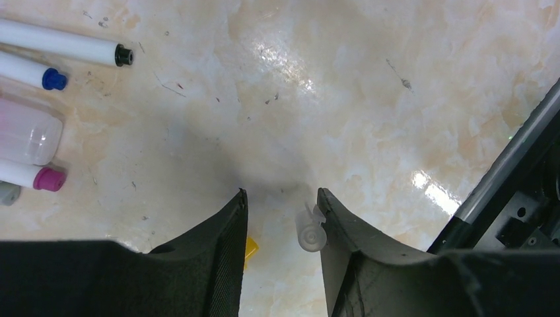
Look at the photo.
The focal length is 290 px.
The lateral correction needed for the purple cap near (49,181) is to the left.
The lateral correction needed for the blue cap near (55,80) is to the left.
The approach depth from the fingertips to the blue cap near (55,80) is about 0.021 m.
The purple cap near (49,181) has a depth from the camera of 0.125 m.
